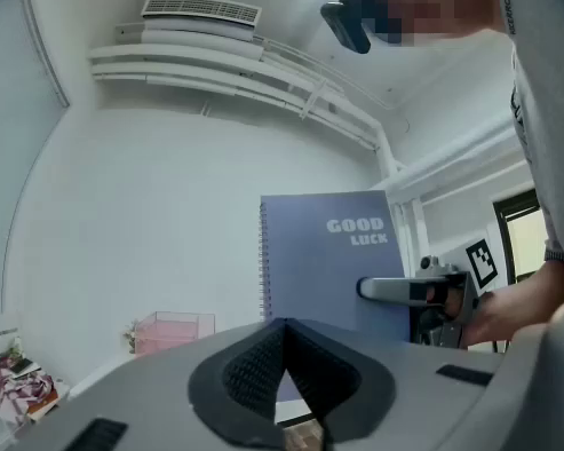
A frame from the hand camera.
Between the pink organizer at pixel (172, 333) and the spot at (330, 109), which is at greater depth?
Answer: spot at (330, 109)
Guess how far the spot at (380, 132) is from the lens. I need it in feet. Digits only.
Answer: 4.9
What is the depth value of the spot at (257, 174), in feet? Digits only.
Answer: 4.5
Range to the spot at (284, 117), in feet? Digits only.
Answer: 5.7
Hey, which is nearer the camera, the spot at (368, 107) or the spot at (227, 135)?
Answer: spot at (227, 135)
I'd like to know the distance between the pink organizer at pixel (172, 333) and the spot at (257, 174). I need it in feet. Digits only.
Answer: 4.0
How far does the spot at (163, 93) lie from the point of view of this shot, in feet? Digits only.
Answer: 4.4
